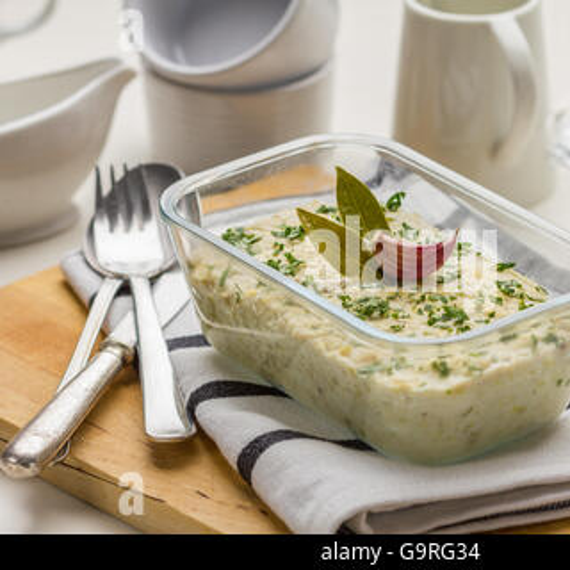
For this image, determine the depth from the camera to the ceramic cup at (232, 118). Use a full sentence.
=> The camera sees the ceramic cup at (232, 118) at a depth of 1.061 meters.
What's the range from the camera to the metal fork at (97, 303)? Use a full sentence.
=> The z-distance from the camera to the metal fork at (97, 303) is 0.926 meters.
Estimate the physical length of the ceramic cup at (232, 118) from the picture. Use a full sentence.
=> At full length, the ceramic cup at (232, 118) measures close to 0.096 meters.
